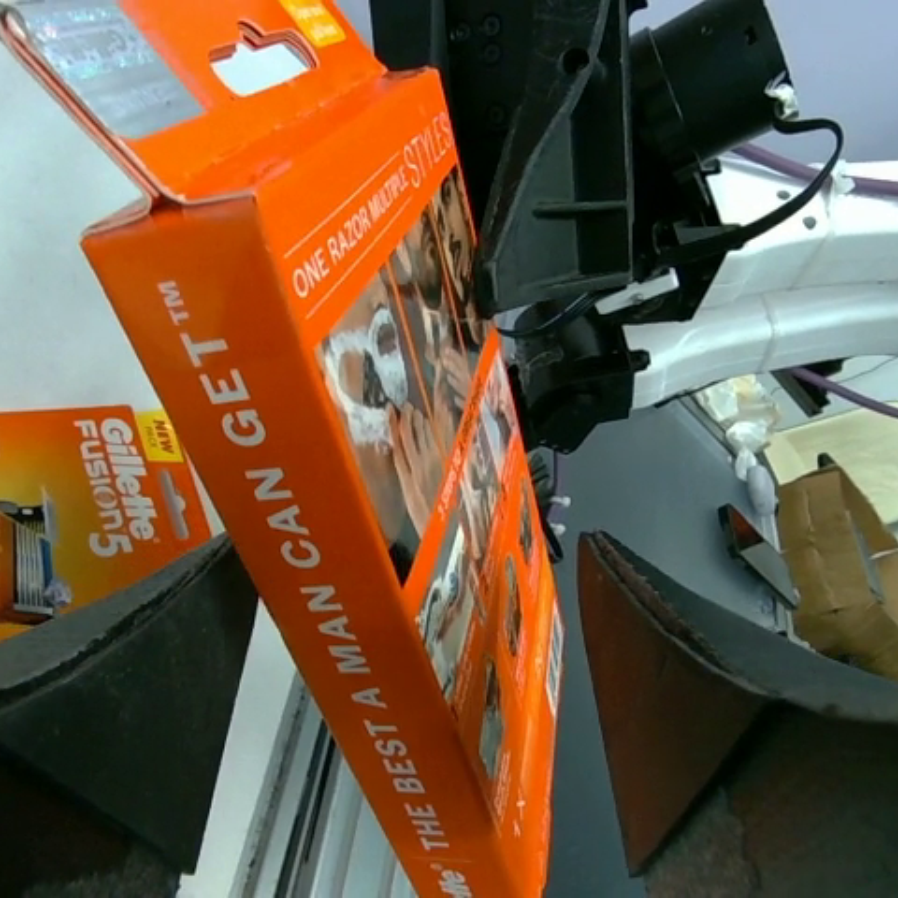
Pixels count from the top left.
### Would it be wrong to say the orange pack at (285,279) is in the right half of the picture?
Yes.

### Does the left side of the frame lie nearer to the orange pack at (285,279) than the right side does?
Yes.

